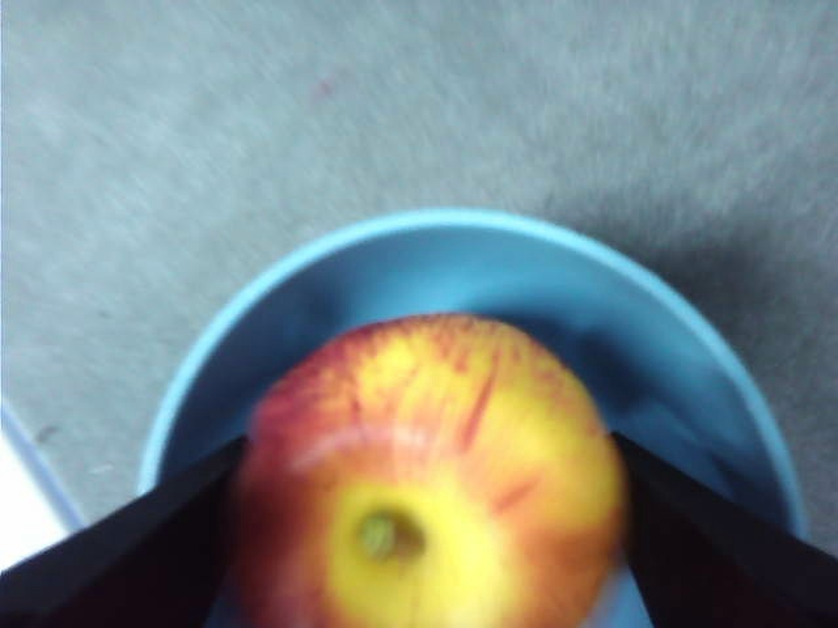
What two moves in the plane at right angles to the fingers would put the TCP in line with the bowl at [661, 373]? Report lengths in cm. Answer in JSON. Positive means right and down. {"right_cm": 4.5, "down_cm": -1.9}
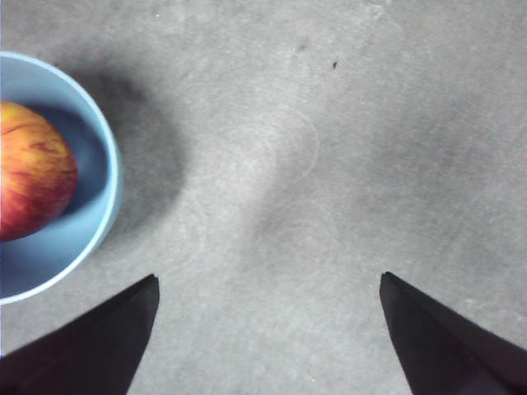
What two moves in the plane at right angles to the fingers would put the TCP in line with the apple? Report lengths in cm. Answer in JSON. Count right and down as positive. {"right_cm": -10.9, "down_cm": -2.3}
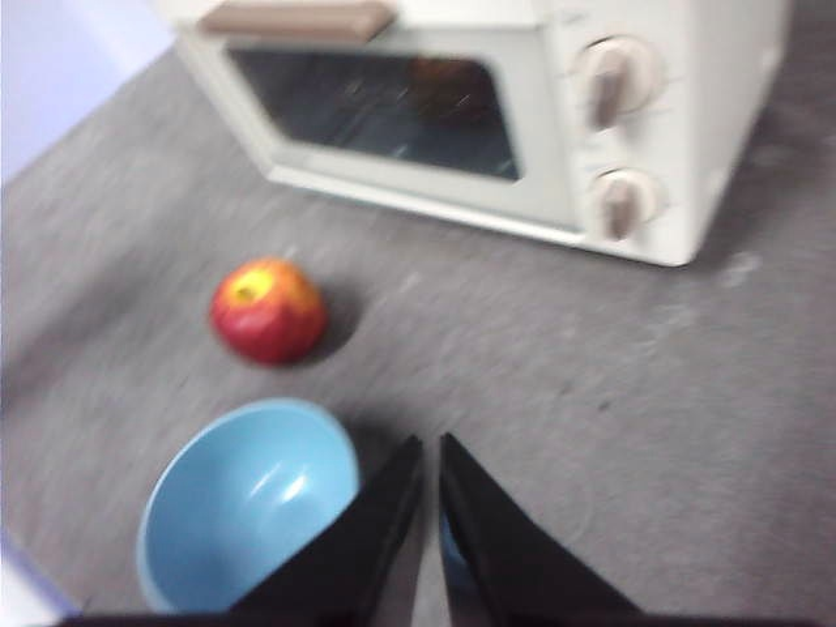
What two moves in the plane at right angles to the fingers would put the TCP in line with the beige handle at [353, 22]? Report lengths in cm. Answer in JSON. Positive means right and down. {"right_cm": -3.7, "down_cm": -9.9}
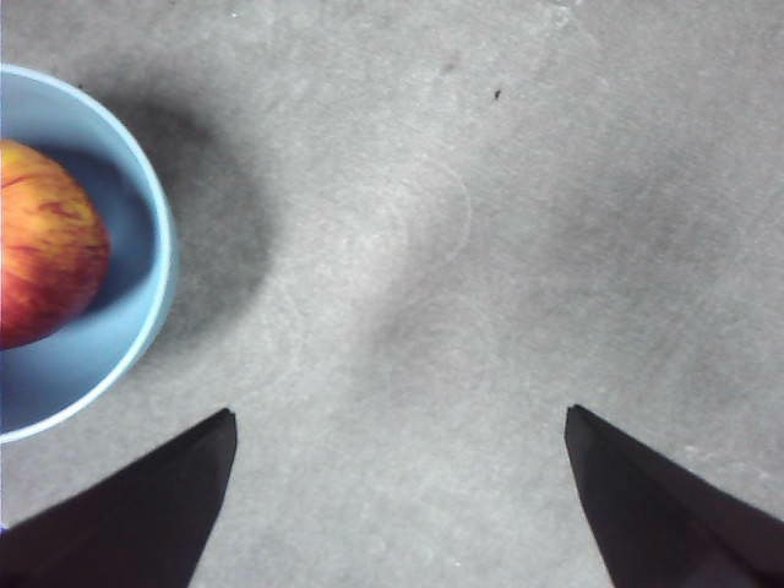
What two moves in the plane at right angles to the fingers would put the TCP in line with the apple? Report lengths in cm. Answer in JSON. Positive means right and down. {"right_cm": -10.9, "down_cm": -2.5}
